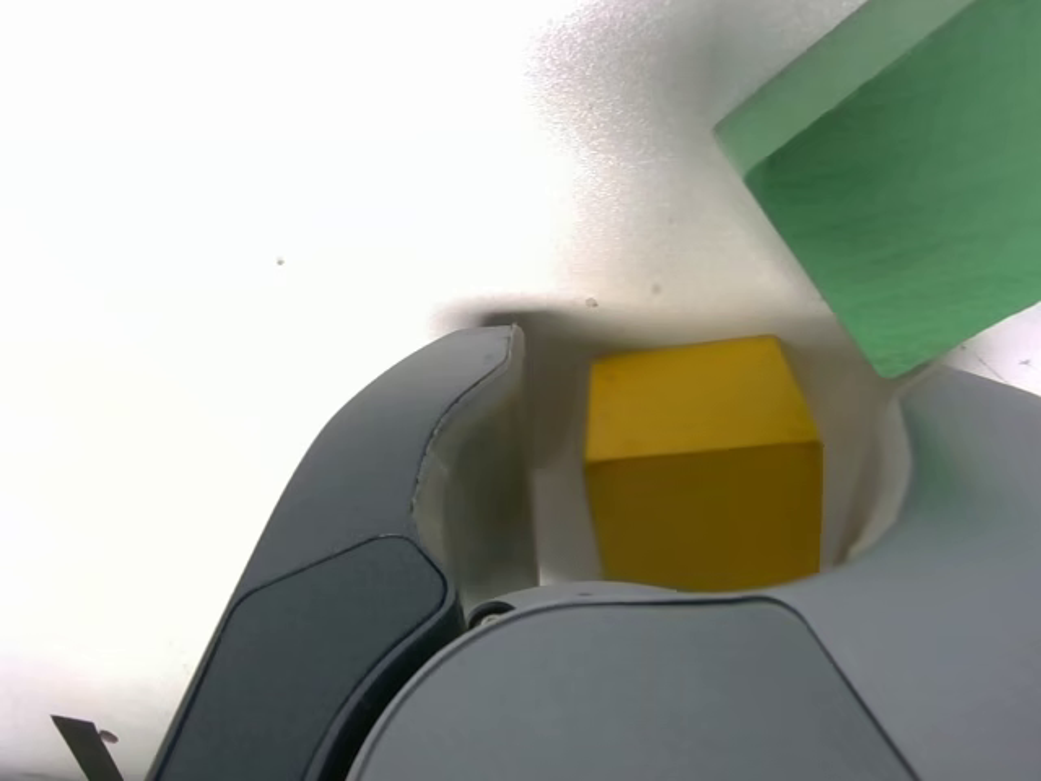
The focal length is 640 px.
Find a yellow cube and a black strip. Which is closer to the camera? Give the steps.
Yellow cube: pixel (703, 443), depth ~ 10.7 cm
Black strip: pixel (82, 736), depth ~ 27.7 cm
Depths: 10.7 < 27.7
Closer to the camera: yellow cube
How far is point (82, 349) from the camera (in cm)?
16.6
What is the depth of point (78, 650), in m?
0.24
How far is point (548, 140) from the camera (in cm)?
12.2
